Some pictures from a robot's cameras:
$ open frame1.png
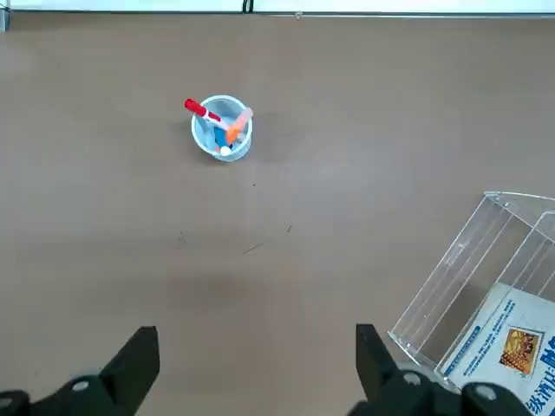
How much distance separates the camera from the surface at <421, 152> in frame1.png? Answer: roughly 602 mm
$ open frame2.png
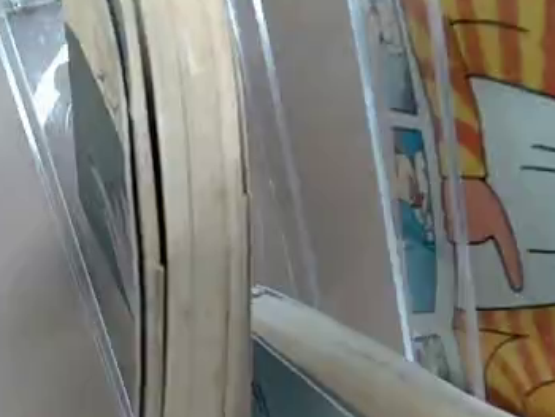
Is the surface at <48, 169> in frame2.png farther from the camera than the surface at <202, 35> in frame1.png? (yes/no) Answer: no
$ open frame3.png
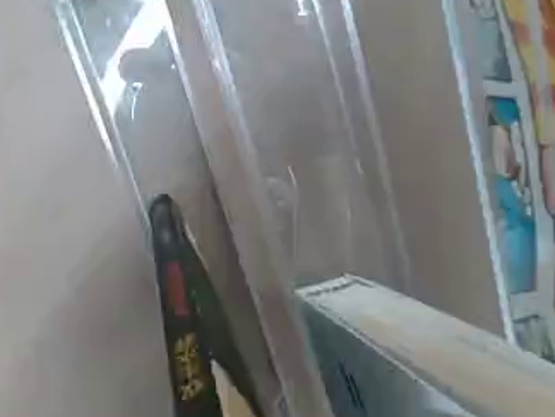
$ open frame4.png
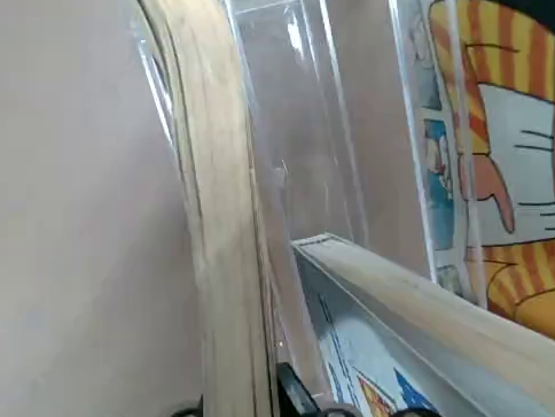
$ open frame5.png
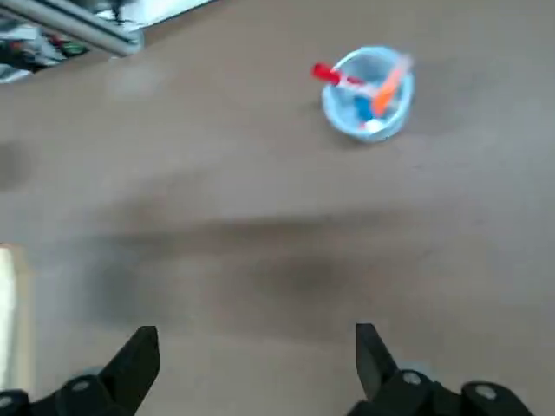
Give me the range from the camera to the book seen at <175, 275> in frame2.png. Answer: roughly 96 mm
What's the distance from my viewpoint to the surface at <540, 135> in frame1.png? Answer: roughly 604 mm
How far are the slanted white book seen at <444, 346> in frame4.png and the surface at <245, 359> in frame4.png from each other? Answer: roughly 57 mm
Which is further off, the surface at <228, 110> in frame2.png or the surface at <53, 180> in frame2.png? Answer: the surface at <53, 180> in frame2.png
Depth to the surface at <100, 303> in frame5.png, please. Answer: roughly 691 mm
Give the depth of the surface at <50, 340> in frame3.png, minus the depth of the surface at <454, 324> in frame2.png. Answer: 169 mm
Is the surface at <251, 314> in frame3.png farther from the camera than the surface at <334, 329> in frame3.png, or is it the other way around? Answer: the surface at <251, 314> in frame3.png
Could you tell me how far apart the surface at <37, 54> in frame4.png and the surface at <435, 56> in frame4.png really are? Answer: roughly 254 mm
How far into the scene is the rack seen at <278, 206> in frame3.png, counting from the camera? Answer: roughly 325 mm
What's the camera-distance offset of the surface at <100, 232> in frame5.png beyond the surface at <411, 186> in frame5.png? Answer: roughly 243 mm
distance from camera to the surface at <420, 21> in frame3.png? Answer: roughly 318 mm
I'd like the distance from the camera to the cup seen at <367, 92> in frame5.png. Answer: roughly 377 mm
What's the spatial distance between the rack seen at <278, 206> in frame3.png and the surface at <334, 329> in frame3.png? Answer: roughly 118 mm
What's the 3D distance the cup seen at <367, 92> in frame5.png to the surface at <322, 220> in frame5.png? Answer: roughly 186 mm
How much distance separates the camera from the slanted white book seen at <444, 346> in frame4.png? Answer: roughly 122 mm
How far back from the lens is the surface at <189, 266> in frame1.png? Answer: roughly 600 mm
